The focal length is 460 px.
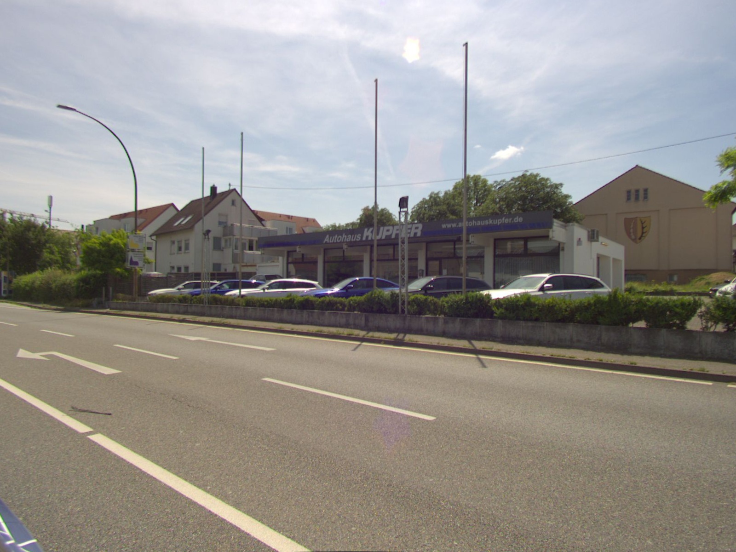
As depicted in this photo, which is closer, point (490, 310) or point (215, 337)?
point (490, 310)

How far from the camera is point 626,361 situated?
741cm

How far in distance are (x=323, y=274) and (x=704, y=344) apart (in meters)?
24.8

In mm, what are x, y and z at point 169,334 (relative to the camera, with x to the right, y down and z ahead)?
(-5759, 1648, 13118)

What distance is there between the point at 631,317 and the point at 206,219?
46353mm

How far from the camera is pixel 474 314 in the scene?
10.7 meters

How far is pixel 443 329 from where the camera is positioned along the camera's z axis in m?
11.1

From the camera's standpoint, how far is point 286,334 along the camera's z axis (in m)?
12.9

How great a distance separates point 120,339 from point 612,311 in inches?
467

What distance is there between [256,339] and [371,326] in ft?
10.2

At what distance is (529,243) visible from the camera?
74.9 feet

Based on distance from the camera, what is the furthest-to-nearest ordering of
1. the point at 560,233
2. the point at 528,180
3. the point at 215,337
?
the point at 528,180, the point at 560,233, the point at 215,337

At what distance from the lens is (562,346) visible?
30.3 ft

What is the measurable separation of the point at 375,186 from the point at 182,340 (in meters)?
6.81

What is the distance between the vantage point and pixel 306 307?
582 inches

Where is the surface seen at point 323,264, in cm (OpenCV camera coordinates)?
(-301, -76, 3099)

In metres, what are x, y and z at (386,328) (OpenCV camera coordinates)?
(0.49, 1.35, 12.29)

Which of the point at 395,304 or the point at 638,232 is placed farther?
the point at 638,232

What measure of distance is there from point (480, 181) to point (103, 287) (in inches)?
2188

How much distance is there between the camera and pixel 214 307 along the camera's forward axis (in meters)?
18.4

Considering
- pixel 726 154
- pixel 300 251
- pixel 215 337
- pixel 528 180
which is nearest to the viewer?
pixel 726 154

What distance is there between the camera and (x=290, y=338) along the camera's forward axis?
11972mm

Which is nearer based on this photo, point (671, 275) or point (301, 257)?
point (301, 257)
